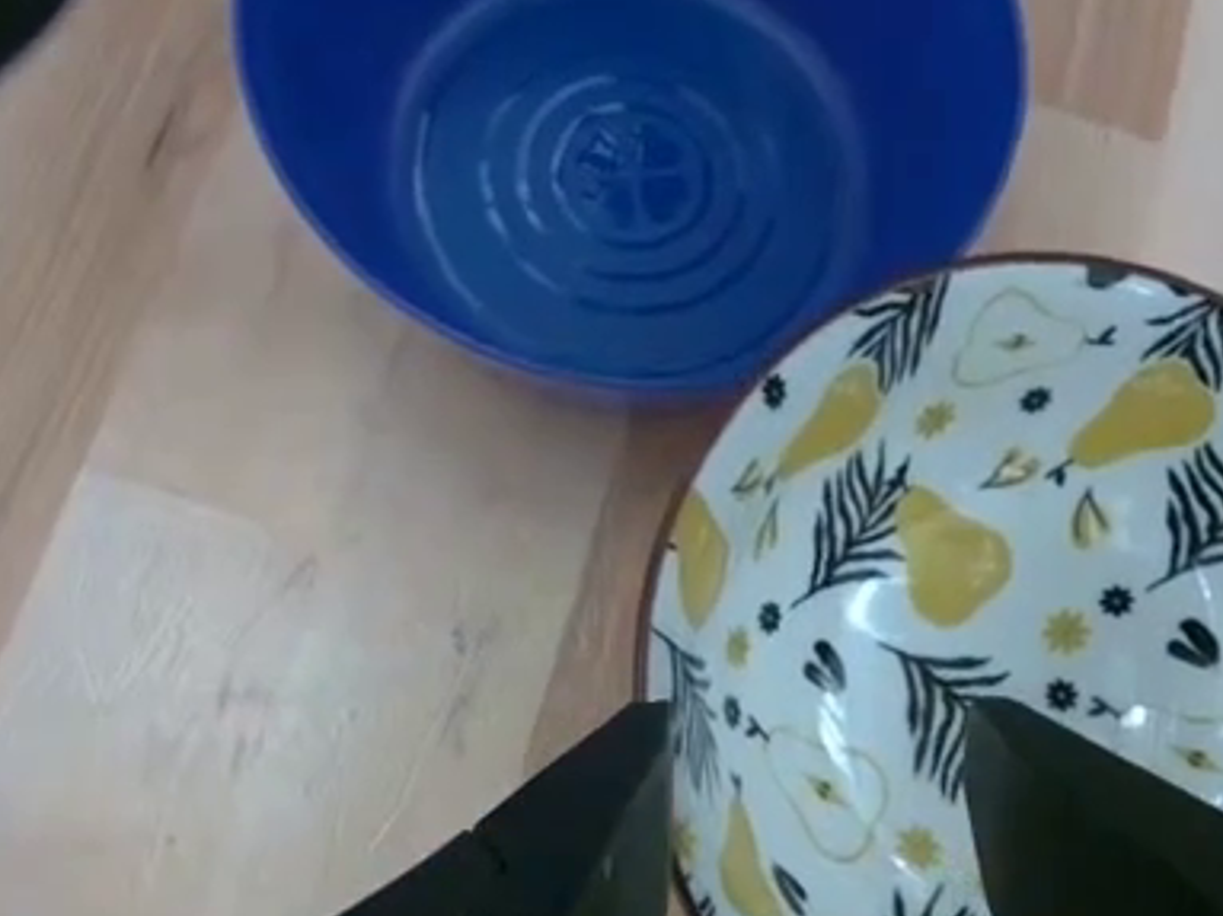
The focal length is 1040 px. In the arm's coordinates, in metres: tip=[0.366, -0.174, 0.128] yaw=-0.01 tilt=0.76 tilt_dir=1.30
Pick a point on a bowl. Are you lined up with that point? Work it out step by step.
Bowl: pixel (1080, 671)
Where the gripper would land if lowered straight down: (739, 808)
Offset right in the picture ≈ 0.064 m
Offset up in the picture ≈ 0.027 m
Picture right, in the arm's axes = (cos(yaw), sin(yaw)) = (cos(-0.01), sin(-0.01)) = (1.000, -0.010)
Picture up, in the arm's axes = (-sin(yaw), cos(yaw)) = (0.010, 1.000)
Move = offset right · picture right + offset up · picture up = 0.064 · (1.000, -0.010) + 0.027 · (0.010, 1.000) = (0.064, 0.026) m
Goal = tip + move = (0.366, -0.174) + (0.064, 0.026) = (0.430, -0.148) m
Distance to move = √(0.064² + 0.026²) = 0.069 m
Lined up (within 0.02 m)? 0.069 ≥ 0.02, so no
